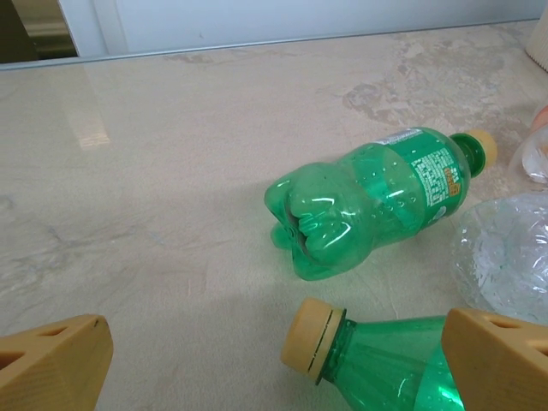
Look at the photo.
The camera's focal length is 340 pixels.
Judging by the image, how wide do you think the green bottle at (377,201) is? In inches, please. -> 2.2 in
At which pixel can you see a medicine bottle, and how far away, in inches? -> can't see any medicine bottle
